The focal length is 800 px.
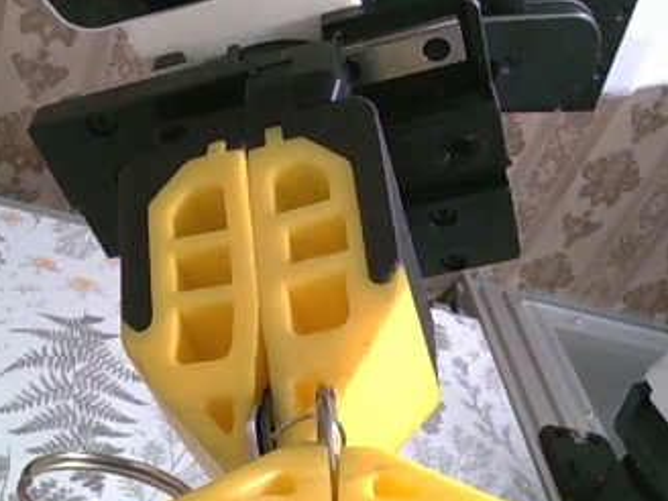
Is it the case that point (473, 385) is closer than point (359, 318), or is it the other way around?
point (359, 318)

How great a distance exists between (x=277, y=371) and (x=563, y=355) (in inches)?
29.02

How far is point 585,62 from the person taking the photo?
0.247 metres

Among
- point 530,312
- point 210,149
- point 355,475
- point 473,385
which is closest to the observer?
point 355,475

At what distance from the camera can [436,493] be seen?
0.079 m

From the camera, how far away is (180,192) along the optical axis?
14.8cm

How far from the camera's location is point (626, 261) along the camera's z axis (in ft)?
2.940

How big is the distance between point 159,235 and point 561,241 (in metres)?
0.771

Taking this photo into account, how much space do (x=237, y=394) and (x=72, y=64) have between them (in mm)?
619

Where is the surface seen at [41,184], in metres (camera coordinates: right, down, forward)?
(-0.280, -0.064, 0.750)

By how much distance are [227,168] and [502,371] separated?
0.649 metres

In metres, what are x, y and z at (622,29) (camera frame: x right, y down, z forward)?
(0.098, -0.075, 0.266)

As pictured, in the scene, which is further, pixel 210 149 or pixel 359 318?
pixel 210 149

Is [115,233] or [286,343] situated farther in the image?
[115,233]

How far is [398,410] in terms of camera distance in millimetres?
137

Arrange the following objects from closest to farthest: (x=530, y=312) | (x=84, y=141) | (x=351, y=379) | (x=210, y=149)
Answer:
(x=351, y=379), (x=210, y=149), (x=84, y=141), (x=530, y=312)

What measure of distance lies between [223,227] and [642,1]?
0.631 feet

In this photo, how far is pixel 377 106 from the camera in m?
0.181

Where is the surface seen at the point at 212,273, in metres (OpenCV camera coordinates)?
(-0.022, 0.004, 0.143)

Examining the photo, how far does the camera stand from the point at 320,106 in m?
0.150

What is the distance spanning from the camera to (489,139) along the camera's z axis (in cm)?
18.1

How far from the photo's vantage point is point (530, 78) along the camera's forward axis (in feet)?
0.798

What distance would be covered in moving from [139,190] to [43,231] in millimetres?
554
